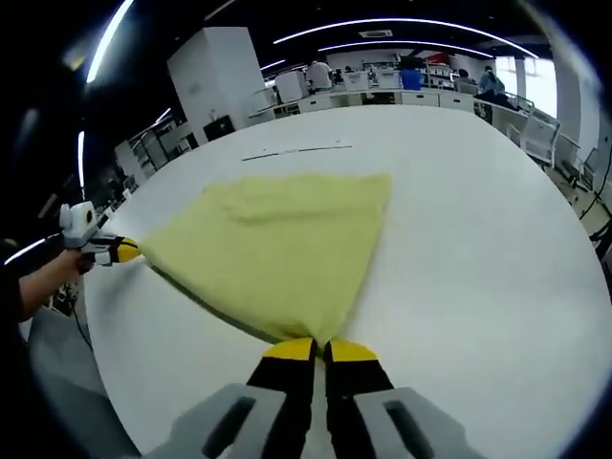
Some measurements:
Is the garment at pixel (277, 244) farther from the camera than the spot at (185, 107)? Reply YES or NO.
NO.
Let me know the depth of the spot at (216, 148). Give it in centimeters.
80.9 centimeters.
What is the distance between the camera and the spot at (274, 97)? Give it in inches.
80.0 inches.
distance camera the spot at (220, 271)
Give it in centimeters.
17.5 centimeters.
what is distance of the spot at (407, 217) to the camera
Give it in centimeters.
18.9 centimeters.
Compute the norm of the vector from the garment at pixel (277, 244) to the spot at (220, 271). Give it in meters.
0.061 meters.
